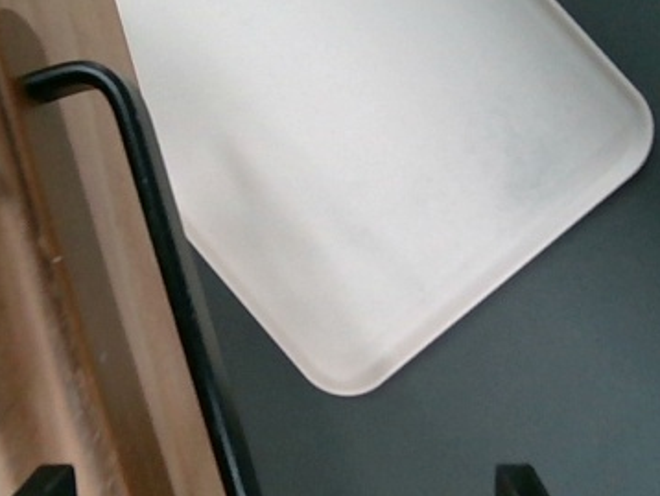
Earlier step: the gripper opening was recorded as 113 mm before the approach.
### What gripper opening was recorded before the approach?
113 mm

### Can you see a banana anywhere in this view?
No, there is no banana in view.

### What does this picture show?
It shows a pale tray-like object with rounded corners on a dark grey surface, next to a wooden piece with a black bar handle.

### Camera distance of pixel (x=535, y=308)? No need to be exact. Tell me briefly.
45 centimetres, roughly.

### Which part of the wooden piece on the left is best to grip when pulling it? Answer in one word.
Handle

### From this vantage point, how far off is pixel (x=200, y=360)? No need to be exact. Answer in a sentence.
It's 19 centimetres away.

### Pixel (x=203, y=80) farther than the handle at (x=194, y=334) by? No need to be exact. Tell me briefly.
28 centimetres behind.

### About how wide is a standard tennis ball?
A standard tennis ball is about 6.7 cm across.

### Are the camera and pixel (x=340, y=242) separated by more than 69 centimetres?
No

